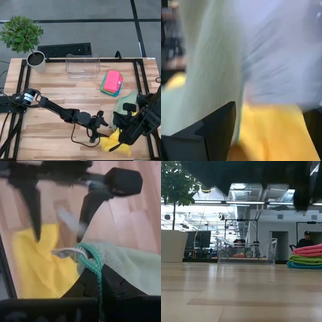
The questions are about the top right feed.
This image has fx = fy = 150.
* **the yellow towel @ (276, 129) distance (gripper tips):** 18 centimeters
